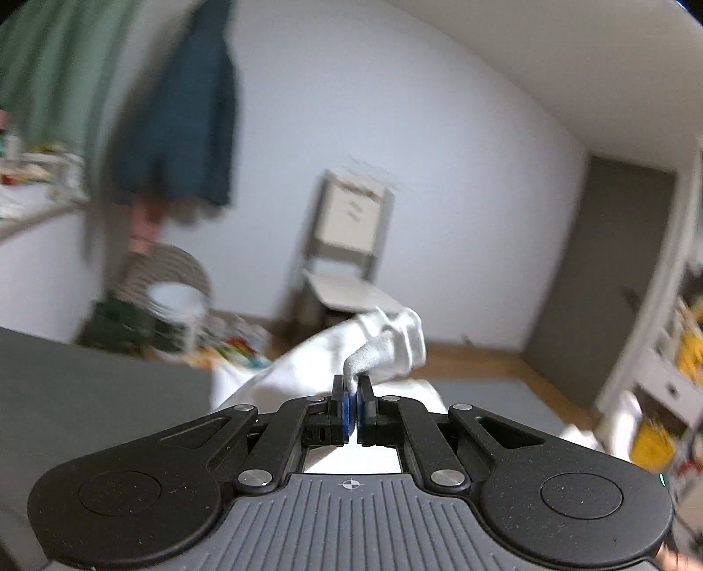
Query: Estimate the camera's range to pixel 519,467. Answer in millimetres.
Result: It's 60 mm away.
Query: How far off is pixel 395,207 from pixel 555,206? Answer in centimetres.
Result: ~134.5 cm
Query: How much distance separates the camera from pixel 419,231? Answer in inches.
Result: The depth is 70.7 in.
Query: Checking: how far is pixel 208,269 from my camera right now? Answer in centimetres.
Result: The depth is 152.8 cm.
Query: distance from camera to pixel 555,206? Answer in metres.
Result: 2.034 m from the camera.
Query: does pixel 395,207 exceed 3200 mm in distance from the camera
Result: no
